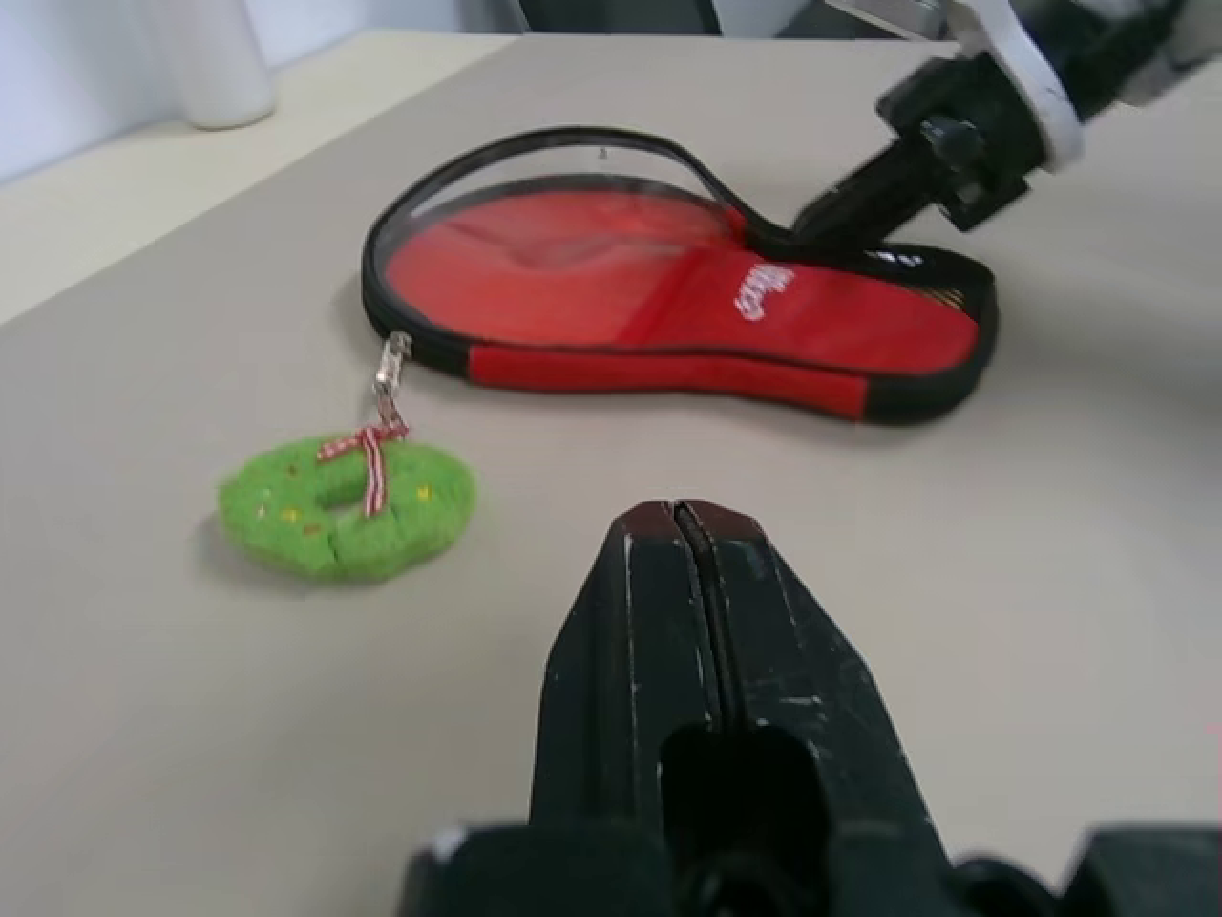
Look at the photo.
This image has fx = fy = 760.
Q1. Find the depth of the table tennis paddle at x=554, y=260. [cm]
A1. 33.0 centimeters

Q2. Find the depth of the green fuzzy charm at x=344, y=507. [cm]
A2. 23.1 centimeters

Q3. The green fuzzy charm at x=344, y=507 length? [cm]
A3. 7.8 centimeters

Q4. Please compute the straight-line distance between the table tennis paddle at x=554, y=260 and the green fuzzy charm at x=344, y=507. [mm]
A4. 154 millimeters

